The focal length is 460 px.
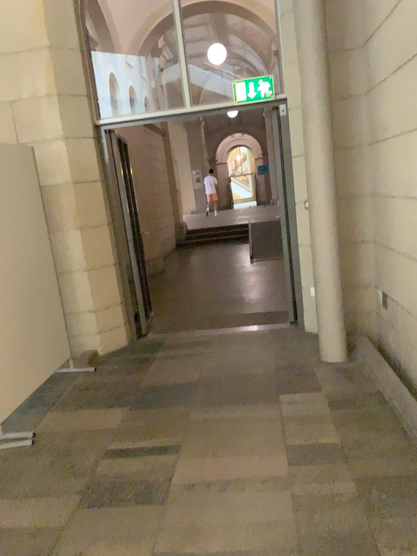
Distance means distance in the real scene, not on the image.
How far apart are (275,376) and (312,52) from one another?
238 centimetres

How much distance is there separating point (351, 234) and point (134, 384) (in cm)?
222

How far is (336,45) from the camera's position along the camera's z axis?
3.97 meters

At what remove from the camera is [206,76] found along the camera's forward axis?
439cm

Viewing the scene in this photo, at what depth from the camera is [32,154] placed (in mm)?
4090

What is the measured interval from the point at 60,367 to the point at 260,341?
1.81 metres

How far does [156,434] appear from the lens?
9.36 feet

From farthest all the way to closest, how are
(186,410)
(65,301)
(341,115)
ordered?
(65,301) → (341,115) → (186,410)

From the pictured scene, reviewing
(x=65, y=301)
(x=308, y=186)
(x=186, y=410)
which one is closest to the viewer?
(x=186, y=410)

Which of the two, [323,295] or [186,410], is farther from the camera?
[323,295]

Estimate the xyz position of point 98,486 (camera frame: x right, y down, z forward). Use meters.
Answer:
(-0.58, 1.09, 2.40)

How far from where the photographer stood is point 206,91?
431 cm

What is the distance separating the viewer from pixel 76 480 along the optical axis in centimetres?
248

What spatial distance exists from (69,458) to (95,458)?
16cm

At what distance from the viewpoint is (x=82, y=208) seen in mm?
4309

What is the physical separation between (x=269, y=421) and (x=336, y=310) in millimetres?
1237

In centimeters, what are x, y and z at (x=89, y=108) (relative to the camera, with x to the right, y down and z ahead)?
(-110, -154, 425)

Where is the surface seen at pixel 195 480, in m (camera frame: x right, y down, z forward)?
(-0.07, 1.04, 2.37)

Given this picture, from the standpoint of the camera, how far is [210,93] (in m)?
4.30

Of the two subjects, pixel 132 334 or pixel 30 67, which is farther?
pixel 132 334

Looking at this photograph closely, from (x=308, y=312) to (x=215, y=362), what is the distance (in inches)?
41.7

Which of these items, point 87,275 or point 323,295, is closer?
point 323,295

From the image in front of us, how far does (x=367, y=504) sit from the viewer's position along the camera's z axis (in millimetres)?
2064
